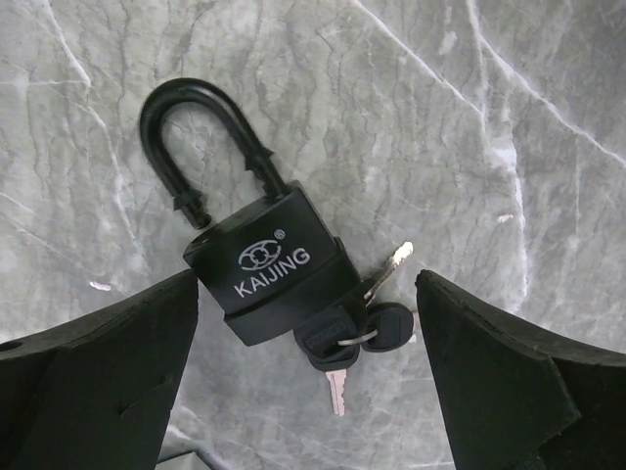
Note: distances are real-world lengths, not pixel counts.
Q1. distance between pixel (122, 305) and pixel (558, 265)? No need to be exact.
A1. approx 20 centimetres

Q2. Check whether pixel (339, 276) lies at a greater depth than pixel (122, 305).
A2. Yes.

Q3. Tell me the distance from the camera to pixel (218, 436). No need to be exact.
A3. 21 centimetres, roughly.

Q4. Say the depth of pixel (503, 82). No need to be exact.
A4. Maybe 16 centimetres.

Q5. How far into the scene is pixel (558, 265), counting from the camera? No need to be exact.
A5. Approximately 20 centimetres.

